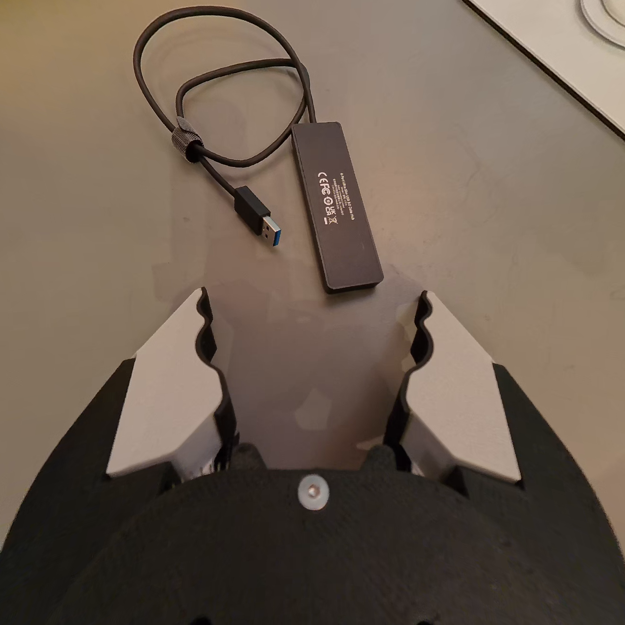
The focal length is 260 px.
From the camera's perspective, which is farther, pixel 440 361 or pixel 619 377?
pixel 619 377

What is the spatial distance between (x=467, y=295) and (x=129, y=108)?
0.840 ft

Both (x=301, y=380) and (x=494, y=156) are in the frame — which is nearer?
(x=301, y=380)

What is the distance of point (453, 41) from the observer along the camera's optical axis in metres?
0.188

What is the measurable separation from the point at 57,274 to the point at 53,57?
0.178 m

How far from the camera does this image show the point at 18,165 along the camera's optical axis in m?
0.175

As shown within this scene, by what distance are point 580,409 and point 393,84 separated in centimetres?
22.6

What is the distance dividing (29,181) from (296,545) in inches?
10.10

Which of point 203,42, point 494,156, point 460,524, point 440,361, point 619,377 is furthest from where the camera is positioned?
point 203,42

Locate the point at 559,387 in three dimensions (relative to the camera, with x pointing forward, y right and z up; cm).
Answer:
(13.4, 12.6, -3.8)

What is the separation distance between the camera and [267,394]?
13.8cm

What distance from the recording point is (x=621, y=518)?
0.392 ft

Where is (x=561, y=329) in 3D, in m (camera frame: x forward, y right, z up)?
(0.140, 0.133, -0.009)

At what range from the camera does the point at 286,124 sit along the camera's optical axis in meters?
0.177

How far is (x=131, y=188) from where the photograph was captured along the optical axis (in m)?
0.169

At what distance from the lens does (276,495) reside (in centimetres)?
4.9

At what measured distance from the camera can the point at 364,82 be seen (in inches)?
7.20

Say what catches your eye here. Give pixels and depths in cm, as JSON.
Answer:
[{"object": "flat black USB hub", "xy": [336, 206], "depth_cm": 14.9}]
